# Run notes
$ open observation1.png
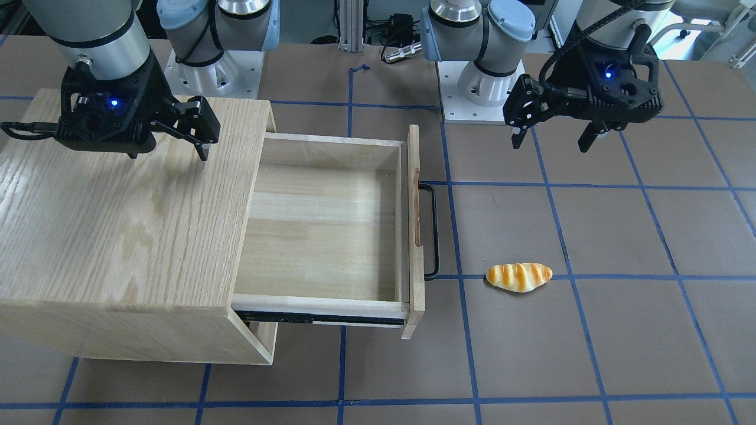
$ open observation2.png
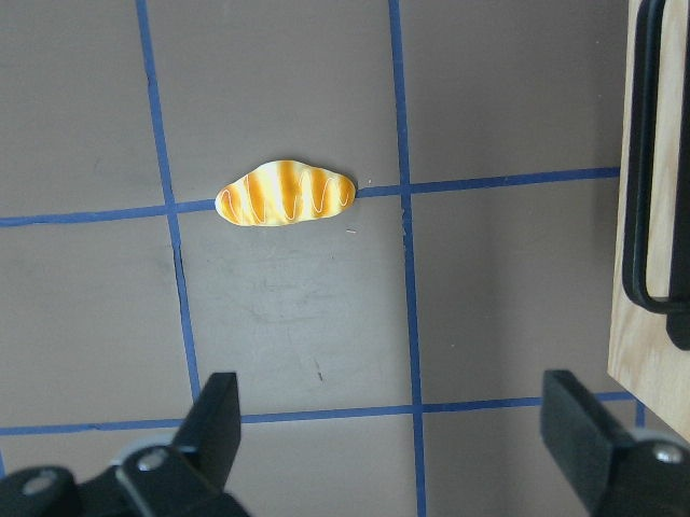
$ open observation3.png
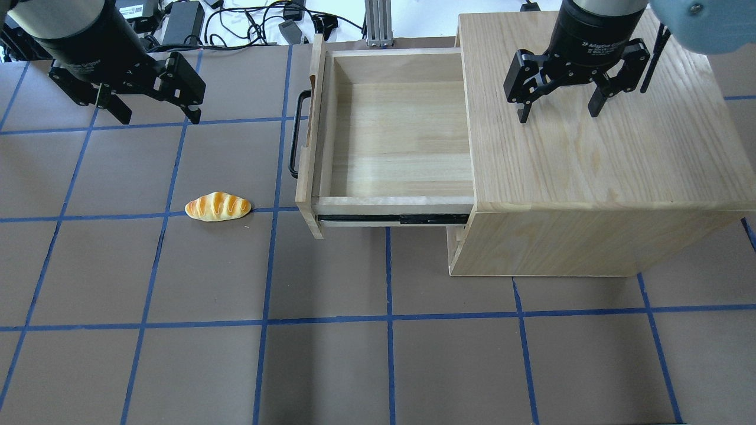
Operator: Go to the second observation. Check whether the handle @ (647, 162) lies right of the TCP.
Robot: Yep.
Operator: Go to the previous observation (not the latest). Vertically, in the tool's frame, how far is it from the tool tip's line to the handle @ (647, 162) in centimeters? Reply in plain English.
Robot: About 6.5 centimetres up.
